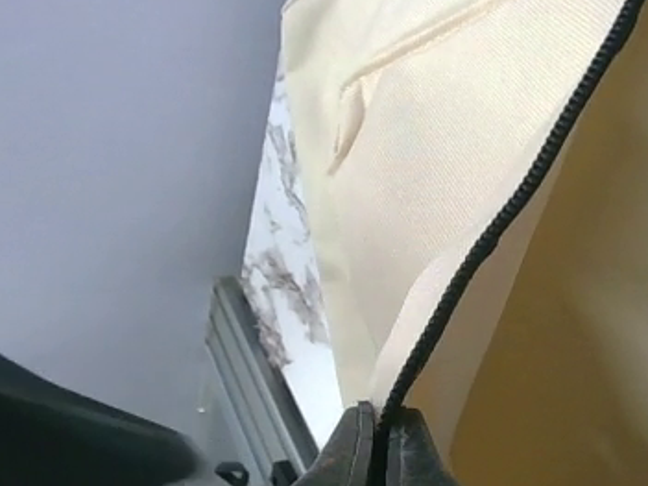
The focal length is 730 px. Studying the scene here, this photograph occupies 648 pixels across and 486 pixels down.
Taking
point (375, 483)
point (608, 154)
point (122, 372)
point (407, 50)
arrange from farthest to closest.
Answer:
point (122, 372), point (407, 50), point (608, 154), point (375, 483)

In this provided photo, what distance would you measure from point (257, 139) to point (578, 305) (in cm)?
41.6

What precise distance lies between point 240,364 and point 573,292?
0.433m

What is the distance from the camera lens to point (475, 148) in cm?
20.0

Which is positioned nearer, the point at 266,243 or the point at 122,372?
the point at 266,243

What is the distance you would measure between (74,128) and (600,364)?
1.433 feet

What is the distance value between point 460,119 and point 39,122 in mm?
390

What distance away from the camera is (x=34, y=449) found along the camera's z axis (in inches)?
7.19

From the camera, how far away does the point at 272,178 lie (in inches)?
20.23

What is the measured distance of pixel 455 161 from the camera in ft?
0.675

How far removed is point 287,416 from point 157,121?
0.749ft

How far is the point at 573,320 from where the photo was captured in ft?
0.606

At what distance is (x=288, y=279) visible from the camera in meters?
0.486

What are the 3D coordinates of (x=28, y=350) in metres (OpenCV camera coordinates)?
(-0.239, 0.089, 0.618)

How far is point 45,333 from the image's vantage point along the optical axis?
0.614m

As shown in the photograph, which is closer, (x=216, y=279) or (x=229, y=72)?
(x=229, y=72)

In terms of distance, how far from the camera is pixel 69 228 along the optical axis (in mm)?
569

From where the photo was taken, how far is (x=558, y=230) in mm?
188

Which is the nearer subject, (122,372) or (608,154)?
(608,154)

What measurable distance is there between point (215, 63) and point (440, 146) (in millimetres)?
351

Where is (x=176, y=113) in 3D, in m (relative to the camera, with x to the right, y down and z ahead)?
(-0.103, -0.090, 0.544)

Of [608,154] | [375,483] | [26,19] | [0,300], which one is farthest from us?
[0,300]

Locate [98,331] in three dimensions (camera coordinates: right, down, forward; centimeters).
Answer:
(-18.7, 7.6, 63.0)
